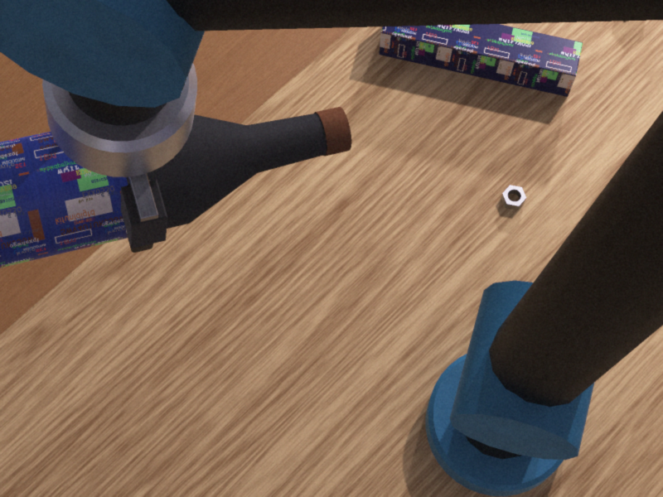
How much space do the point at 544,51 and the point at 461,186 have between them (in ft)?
0.492

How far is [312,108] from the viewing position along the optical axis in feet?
3.883

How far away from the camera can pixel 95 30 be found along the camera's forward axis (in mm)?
494

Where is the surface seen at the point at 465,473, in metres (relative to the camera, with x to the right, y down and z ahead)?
(0.111, 0.187, 1.026)

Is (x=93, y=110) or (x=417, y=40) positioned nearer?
(x=93, y=110)

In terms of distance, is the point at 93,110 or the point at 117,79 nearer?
the point at 117,79

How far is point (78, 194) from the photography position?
0.742 m

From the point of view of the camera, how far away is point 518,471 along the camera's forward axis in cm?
102.6

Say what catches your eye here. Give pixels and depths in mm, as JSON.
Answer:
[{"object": "bottle", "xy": [190, 183], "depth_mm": 761}]

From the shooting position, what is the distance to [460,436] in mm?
1036

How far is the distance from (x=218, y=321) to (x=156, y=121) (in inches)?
18.87

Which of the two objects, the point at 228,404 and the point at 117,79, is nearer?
the point at 117,79

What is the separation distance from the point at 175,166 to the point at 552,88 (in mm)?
536

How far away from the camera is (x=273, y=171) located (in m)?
1.159

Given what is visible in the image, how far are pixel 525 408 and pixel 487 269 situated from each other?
29.2cm

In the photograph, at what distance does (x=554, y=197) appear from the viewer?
115.3 cm

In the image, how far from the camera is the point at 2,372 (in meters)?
1.088

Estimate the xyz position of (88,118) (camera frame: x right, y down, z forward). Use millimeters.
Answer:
(-126, -67, 640)
